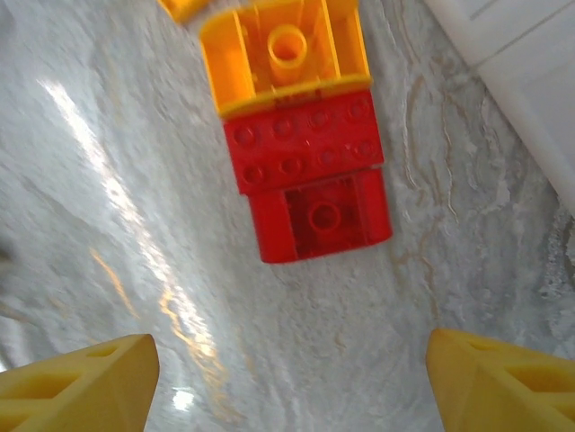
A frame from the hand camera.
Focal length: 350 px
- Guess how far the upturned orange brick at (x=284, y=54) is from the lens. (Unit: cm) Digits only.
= 12.8
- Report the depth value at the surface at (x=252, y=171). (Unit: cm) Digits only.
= 14.5
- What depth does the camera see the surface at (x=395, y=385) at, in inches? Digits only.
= 7.1
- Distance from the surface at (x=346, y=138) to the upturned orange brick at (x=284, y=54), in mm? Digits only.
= 41
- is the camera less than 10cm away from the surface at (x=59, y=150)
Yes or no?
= No.
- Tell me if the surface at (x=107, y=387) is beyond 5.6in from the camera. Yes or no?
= No.
